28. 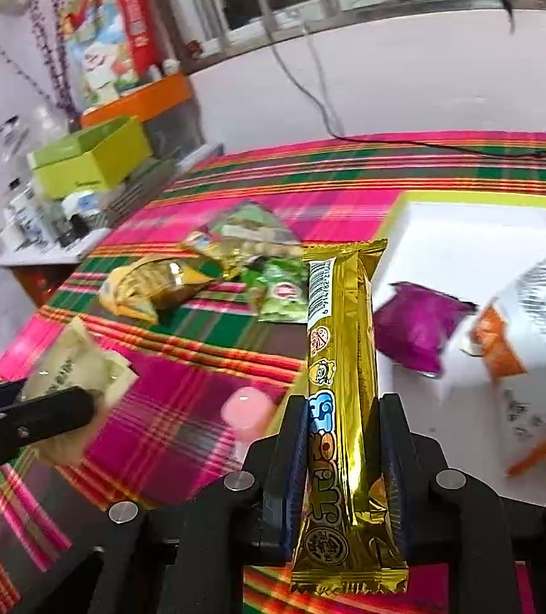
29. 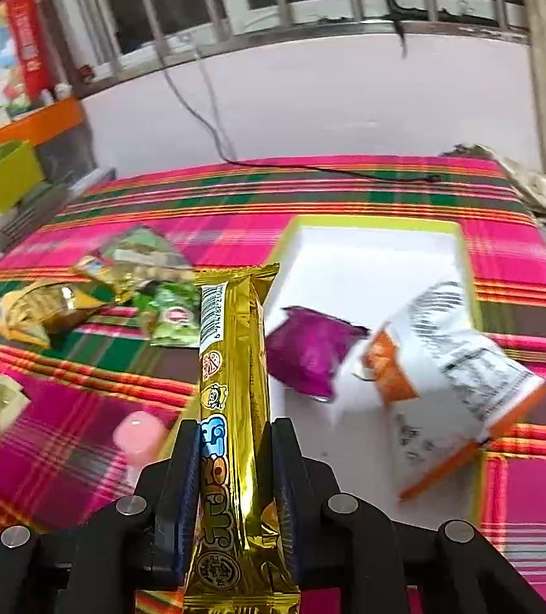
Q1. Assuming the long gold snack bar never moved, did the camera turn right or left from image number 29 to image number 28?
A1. Left

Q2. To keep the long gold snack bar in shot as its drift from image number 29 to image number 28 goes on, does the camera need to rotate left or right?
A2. Right

